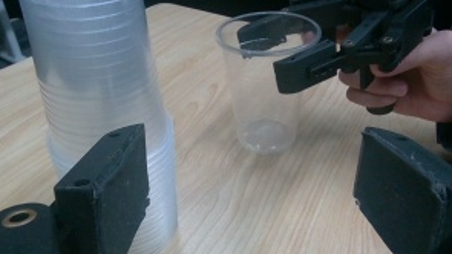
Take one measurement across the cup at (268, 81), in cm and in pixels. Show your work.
Physical size ≈ 11.0 cm
Edge pixels: (268, 13), (268, 152)
Apparent size = 152 − 13 = 139 px
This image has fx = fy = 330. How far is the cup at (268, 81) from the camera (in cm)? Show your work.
Distance = focal length × physical size ÷ apparent size = 330 × 11.0 ÷ 139 = 26.1 cm
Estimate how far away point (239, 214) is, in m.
0.261
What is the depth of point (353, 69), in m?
0.209
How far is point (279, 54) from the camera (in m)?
0.216
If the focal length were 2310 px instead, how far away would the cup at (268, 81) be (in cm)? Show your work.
Distance = focal length × physical size ÷ apparent size = 2310 × 11.0 ÷ 139 = 182.8 cm
